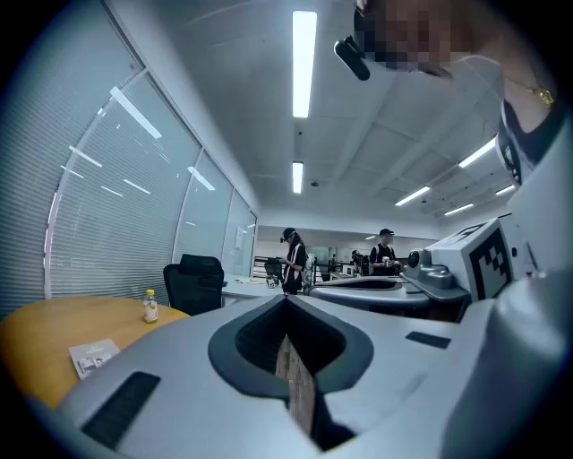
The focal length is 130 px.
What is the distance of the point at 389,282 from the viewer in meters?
0.119

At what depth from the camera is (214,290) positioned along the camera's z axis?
41.49 inches

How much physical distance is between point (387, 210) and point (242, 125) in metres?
5.266

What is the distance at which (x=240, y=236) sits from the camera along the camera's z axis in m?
3.133

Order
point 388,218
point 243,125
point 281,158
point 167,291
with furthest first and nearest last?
point 388,218, point 281,158, point 243,125, point 167,291

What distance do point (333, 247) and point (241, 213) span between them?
3458 mm

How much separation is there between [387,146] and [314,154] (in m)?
1.762

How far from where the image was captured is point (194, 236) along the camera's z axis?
5.044 ft

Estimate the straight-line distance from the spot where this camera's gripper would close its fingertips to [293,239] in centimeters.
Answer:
185.1

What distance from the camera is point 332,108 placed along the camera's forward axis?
75.46 inches

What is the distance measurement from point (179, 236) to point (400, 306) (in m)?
1.721

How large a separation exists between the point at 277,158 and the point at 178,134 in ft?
7.985

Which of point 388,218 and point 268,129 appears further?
point 388,218

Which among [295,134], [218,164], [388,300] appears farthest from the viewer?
[295,134]

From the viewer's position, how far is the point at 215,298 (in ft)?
3.417

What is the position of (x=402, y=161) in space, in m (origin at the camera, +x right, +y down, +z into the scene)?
(2.979, -1.745, 2.618)

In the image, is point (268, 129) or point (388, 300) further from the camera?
point (268, 129)

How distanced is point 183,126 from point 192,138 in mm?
190

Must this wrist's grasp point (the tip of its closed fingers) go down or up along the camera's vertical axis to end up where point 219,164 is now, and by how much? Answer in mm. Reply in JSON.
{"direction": "up", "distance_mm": 1099}

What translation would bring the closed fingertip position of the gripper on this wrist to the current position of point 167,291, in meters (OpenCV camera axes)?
(-0.890, 0.410, 0.664)

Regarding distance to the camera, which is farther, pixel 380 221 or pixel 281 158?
pixel 380 221

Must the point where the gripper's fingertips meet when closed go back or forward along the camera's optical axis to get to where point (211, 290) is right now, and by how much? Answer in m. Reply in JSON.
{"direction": "forward", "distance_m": 0.924}

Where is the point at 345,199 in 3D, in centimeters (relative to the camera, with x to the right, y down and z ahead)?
(206.7, -106.6, 444.8)

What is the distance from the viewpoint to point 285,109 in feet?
6.412

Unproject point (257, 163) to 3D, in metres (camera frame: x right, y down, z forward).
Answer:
(-0.747, -1.750, 3.325)

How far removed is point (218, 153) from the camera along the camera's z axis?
1.843 meters

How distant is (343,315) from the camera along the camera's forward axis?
7.0 centimetres
